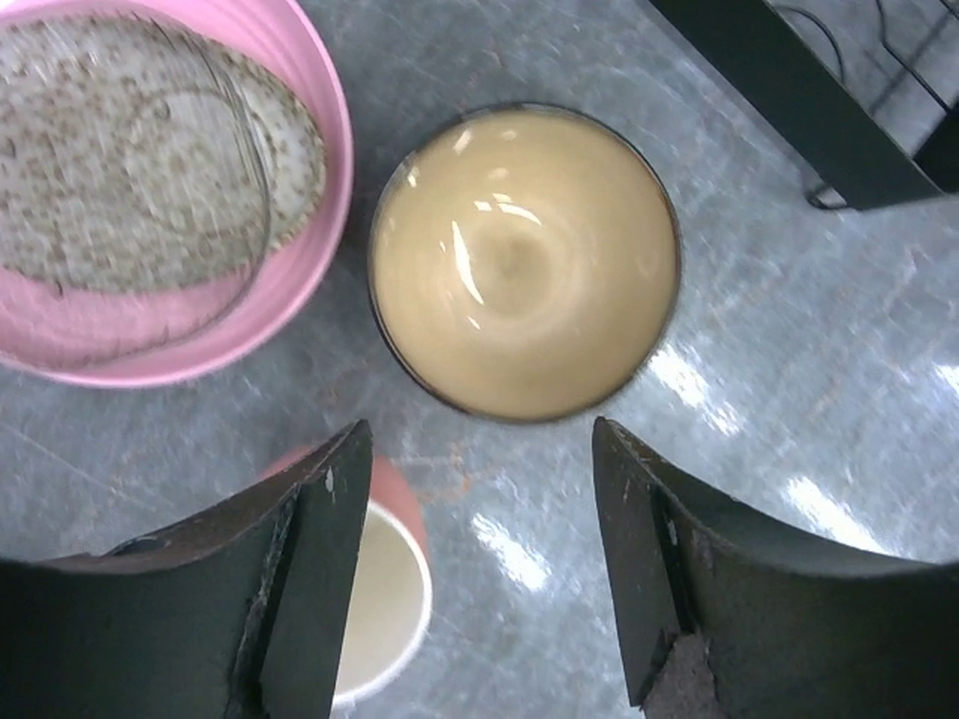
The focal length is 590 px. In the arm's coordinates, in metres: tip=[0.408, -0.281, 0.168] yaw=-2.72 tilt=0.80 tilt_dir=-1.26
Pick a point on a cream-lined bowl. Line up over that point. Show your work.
Cream-lined bowl: at (525, 243)
Where the gripper would land: (458, 387)
Error right in the image ≈ 0.036 m
Error up in the image ≈ 0.064 m
Image right, in the arm's axes = (cos(yaw), sin(yaw)) = (cos(-2.72), sin(-2.72)) = (-0.912, -0.409)
Image up, in the arm's axes = (-sin(yaw), cos(yaw)) = (0.409, -0.912)
Move = error right × image right + error up × image up = 0.036 × (-0.912, -0.409) + 0.064 × (0.409, -0.912) = (-0.007, -0.073) m
Target = tip + move = (0.408, -0.281) + (-0.007, -0.073) = (0.401, -0.354) m
Distance to move = √((-0.007)² + (-0.073)²) = 0.073 m
Lined up to begin with (within 0.02 m)? 0.073 ≥ 0.02, so no
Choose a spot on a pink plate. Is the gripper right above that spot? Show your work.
Pink plate: at (271, 30)
Where the gripper would land: (458, 387)
Error right in the image ≈ -0.078 m
Error up in the image ≈ 0.154 m
Image right, in the arm's axes = (cos(yaw), sin(yaw)) = (cos(-2.72), sin(-2.72)) = (-0.912, -0.409)
Image up, in the arm's axes = (-sin(yaw), cos(yaw)) = (0.409, -0.912)
Move = error right × image right + error up × image up = -0.078 × (-0.912, -0.409) + 0.154 × (0.409, -0.912) = (0.134, -0.109) m
Target = tip + move = (0.408, -0.281) + (0.134, -0.109) = (0.542, -0.390) m
Distance to move = √(0.134² + (-0.109)²) = 0.173 m
Lined up (within 0.02 m)? 0.173 ≥ 0.02, so no
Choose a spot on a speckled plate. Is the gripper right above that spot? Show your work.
Speckled plate: at (131, 193)
Where the gripper would land: (458, 387)
Error right in the image ≈ -0.143 m
Error up in the image ≈ 0.085 m
Image right, in the arm's axes = (cos(yaw), sin(yaw)) = (cos(-2.72), sin(-2.72)) = (-0.912, -0.409)
Image up, in the arm's axes = (-sin(yaw), cos(yaw)) = (0.409, -0.912)
Move = error right × image right + error up × image up = -0.143 × (-0.912, -0.409) + 0.085 × (0.409, -0.912) = (0.165, -0.019) m
Target = tip + move = (0.408, -0.281) + (0.165, -0.019) = (0.573, -0.300) m
Distance to move = √(0.165² + (-0.019)²) = 0.166 m
Lined up (within 0.02 m)? 0.166 ≥ 0.02, so no
